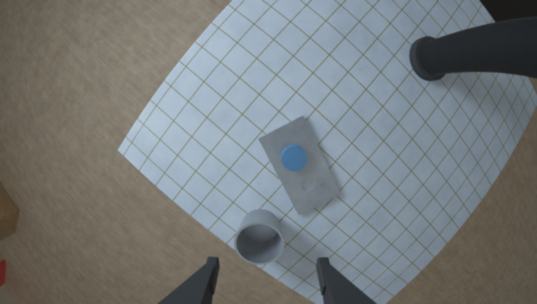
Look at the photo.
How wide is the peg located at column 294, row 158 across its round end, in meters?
0.045 metres
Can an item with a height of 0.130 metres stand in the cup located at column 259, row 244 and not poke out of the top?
no
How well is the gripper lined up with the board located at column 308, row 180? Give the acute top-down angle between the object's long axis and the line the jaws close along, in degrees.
62 deg
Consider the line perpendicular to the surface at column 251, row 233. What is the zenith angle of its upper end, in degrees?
1 deg
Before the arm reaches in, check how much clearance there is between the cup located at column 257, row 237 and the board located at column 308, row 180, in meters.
0.038 metres
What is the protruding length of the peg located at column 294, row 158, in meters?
0.015 metres
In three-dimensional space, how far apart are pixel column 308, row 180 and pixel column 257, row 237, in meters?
0.152 metres
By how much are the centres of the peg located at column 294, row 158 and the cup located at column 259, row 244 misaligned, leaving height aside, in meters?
0.152 metres
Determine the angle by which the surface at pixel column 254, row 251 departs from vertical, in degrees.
5 deg
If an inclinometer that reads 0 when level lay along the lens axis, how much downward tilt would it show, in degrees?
80 deg
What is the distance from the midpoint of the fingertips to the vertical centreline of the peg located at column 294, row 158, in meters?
0.042 metres
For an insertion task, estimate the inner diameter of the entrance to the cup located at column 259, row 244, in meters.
0.078 metres
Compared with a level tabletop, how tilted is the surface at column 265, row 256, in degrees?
87 deg
